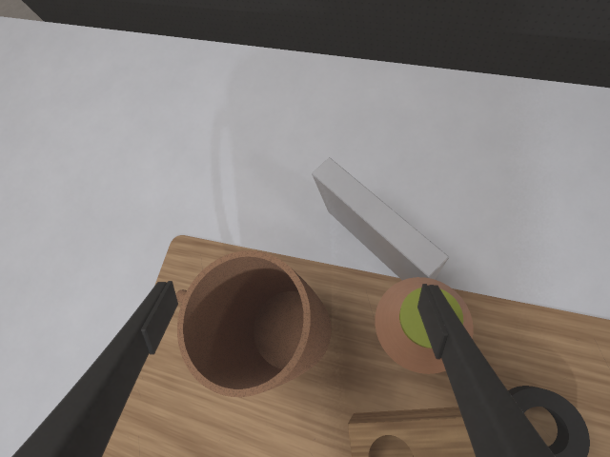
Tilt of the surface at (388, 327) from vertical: 27°
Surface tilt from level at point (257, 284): 87°
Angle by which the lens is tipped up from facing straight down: 23°
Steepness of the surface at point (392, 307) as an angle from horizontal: 62°
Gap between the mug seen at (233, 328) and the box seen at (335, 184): 7 centimetres
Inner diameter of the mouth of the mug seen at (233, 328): 9 centimetres
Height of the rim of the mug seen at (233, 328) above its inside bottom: 12 centimetres
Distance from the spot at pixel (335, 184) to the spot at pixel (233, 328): 16 centimetres
